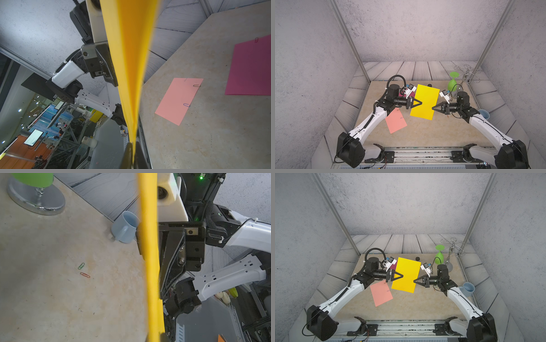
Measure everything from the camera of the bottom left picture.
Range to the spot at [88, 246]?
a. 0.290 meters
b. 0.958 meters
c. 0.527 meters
c
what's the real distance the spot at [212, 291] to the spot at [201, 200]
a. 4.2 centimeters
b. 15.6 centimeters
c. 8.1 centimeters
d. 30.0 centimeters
d
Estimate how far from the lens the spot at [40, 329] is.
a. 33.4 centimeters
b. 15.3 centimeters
a
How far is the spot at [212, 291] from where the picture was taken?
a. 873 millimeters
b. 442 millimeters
b
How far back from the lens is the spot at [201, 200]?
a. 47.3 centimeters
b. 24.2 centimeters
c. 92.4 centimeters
b
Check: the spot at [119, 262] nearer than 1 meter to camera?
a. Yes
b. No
a
